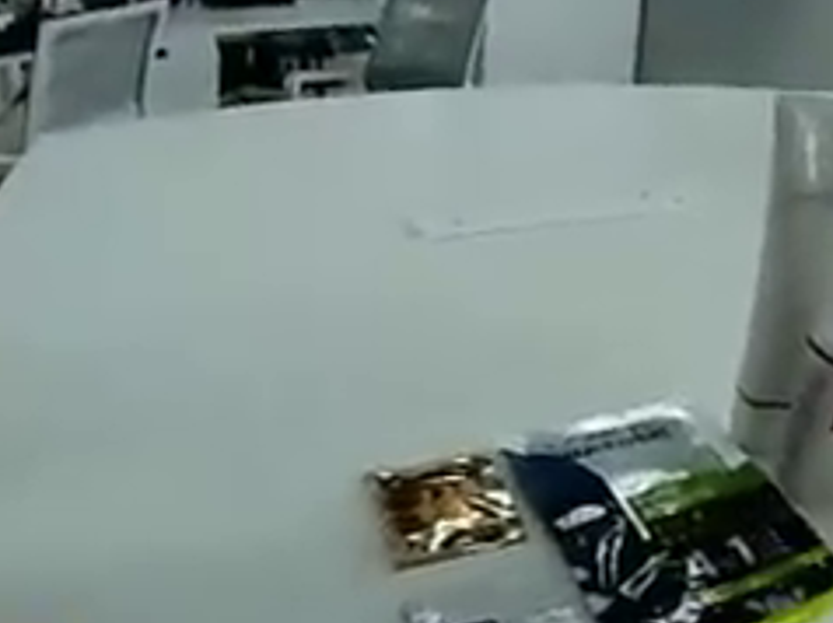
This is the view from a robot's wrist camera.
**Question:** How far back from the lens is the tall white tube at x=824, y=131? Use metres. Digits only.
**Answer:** 0.298

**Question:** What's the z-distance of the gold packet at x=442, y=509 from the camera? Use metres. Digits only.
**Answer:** 0.332

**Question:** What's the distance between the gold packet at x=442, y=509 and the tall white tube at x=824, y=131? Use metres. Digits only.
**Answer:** 0.243

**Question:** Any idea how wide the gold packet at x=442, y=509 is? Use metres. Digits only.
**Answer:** 0.063

